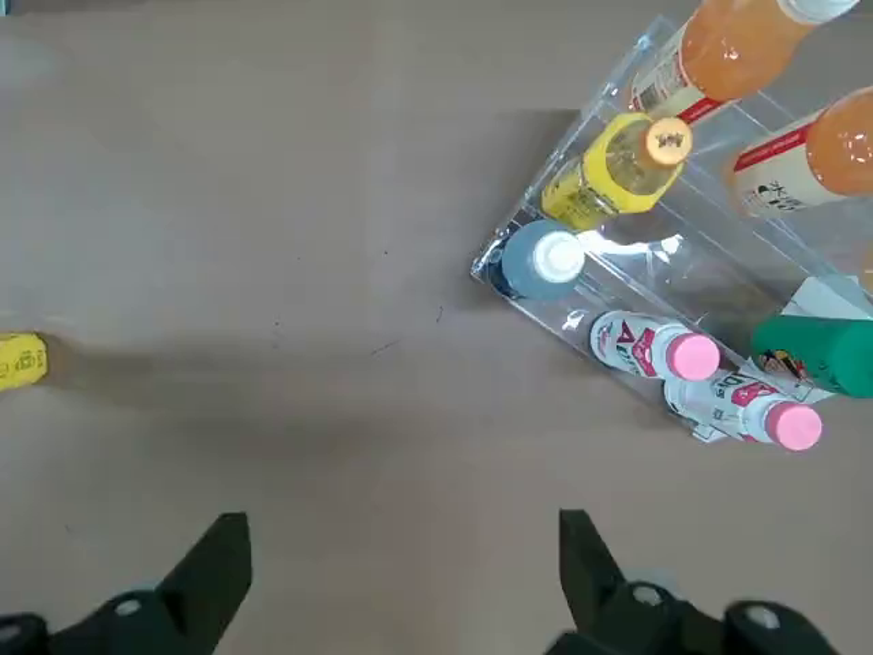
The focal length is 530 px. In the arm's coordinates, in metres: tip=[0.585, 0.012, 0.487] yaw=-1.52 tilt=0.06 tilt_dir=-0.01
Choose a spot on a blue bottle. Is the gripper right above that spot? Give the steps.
Blue bottle: at (538, 265)
Spot straight below the gripper: (431, 353)
Offset right in the picture ≈ 0.087 m
Offset up in the picture ≈ 0.090 m
Picture right, in the arm's axes = (cos(yaw), sin(yaw)) = (cos(-1.52), sin(-1.52)) = (0.051, -0.999)
Picture up, in the arm's axes = (-sin(yaw), cos(yaw)) = (0.999, 0.051)
Move = offset right * picture right + offset up * picture up = 0.087 * (0.051, -0.999) + 0.090 * (0.999, 0.051) = (0.094, -0.082) m
Target = tip + move = (0.585, 0.012) + (0.094, -0.082) = (0.679, -0.070) m
Distance to move = sqrt(0.094^2 + (-0.082)^2) = 0.125 m
Lined up (within 0.02 m)? 0.125 >= 0.02, so no
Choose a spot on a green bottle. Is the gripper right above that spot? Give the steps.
Green bottle: at (825, 354)
Spot straight below the gripper: (431, 353)
Offset right in the picture ≈ 0.332 m
Offset up in the picture ≈ 0.016 m
Picture right, in the arm's axes = (cos(yaw), sin(yaw)) = (cos(-1.52), sin(-1.52)) = (0.051, -0.999)
Picture up, in the arm's axes = (-sin(yaw), cos(yaw)) = (0.999, 0.051)
Move = offset right * picture right + offset up * picture up = 0.332 * (0.051, -0.999) + 0.016 * (0.999, 0.051) = (0.033, -0.331) m
Target = tip + move = (0.585, 0.012) + (0.033, -0.331) = (0.618, -0.319) m
Distance to move = sqrt(0.033^2 + (-0.331)^2) = 0.333 m
Lined up (within 0.02 m)? 0.333 >= 0.02, so no
